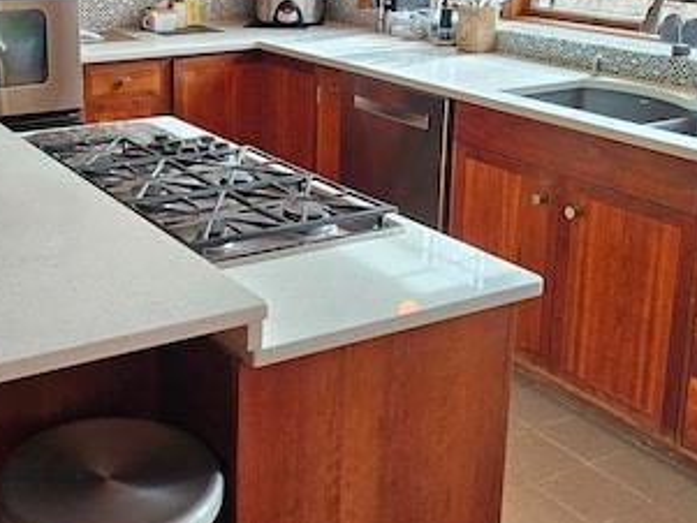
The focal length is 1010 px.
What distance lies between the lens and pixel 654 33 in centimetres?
320

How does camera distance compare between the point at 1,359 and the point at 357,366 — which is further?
the point at 357,366

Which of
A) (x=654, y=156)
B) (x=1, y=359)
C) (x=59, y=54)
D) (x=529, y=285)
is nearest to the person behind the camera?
(x=1, y=359)

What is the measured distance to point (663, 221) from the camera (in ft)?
9.12

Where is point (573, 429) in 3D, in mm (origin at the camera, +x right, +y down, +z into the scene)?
(635, 473, 3089)

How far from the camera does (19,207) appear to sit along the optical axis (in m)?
1.82

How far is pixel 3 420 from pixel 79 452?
180 millimetres

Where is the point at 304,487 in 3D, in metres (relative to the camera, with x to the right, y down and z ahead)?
(-0.08, 0.36, 1.69)

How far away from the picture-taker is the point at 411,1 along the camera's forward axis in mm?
4293

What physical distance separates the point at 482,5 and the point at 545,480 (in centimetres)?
188

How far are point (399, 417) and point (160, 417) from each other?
42 cm

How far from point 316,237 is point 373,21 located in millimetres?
2801

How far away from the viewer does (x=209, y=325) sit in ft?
4.59

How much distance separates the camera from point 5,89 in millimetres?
3518

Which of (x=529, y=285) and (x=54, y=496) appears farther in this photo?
(x=529, y=285)

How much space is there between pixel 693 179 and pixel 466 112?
32.9 inches

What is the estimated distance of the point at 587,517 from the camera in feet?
8.79

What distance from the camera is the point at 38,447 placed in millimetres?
1579

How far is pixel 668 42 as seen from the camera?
3.48 metres

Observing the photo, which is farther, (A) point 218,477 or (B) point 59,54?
(B) point 59,54

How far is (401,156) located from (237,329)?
218cm

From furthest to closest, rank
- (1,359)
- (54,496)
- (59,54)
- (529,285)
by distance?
1. (59,54)
2. (529,285)
3. (54,496)
4. (1,359)

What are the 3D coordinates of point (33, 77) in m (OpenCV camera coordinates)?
(-1.15, -0.67, 3.56)
